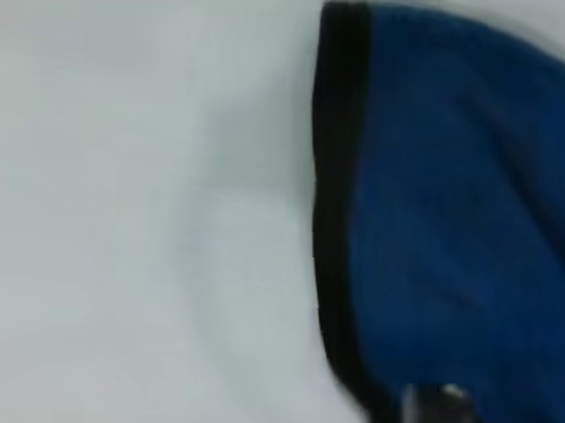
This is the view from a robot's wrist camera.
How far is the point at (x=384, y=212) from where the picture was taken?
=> approximately 8.7 inches
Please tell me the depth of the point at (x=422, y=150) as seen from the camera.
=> approximately 8.5 inches
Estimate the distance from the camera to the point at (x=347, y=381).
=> approximately 9.5 inches
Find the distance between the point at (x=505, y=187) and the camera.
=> approximately 8.6 inches
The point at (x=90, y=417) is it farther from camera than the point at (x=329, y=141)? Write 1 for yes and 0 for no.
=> 1
